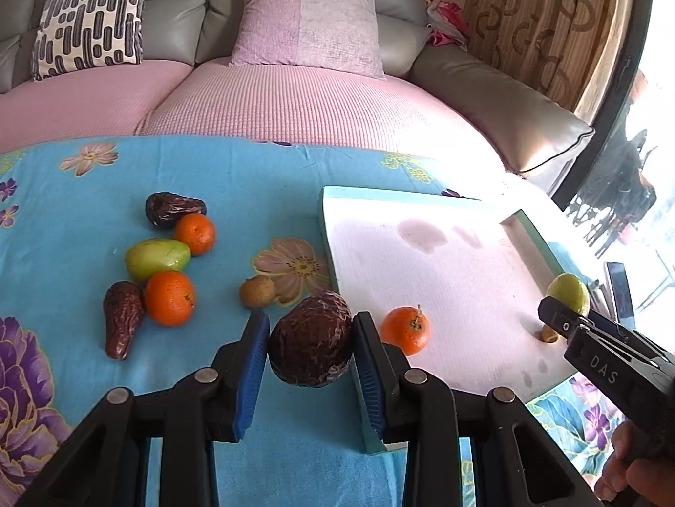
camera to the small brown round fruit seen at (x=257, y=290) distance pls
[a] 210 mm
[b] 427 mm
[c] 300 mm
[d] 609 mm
[a]
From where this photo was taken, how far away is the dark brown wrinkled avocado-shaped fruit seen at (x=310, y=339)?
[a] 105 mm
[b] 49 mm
[a]
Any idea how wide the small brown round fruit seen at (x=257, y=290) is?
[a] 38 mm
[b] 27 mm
[b]
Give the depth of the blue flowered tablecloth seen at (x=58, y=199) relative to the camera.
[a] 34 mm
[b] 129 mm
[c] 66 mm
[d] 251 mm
[d]
